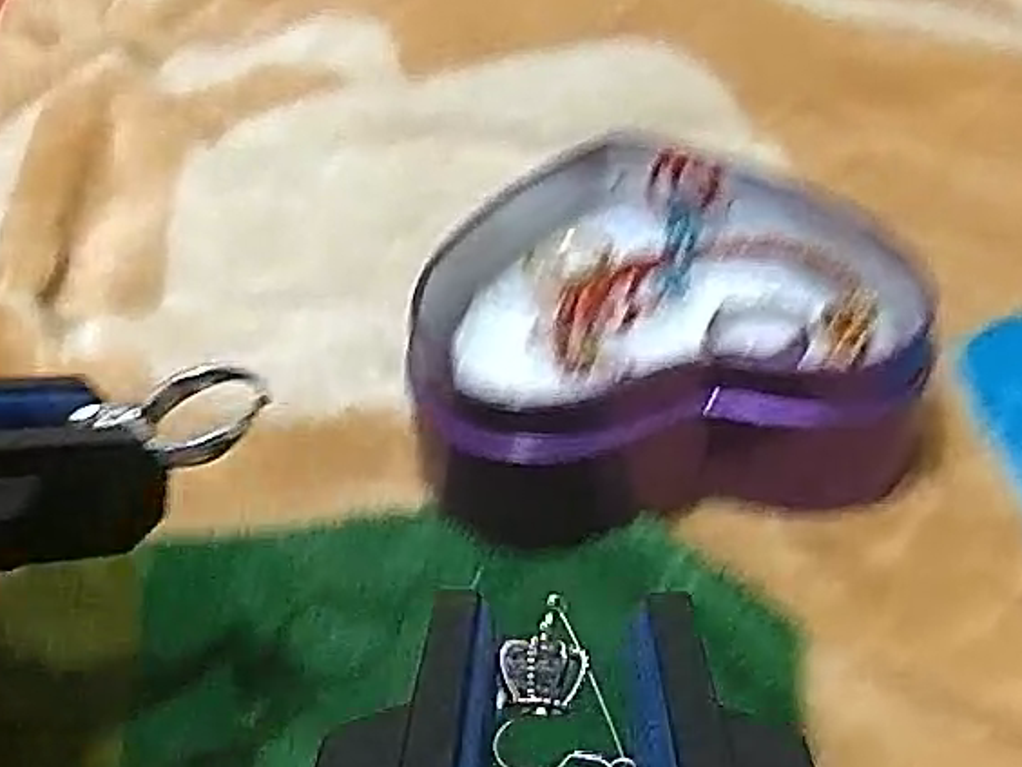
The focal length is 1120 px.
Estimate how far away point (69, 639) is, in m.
0.194
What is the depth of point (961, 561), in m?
0.193
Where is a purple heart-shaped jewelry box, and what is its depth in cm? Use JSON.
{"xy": [774, 354], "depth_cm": 19.4}
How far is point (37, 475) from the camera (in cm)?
13.4
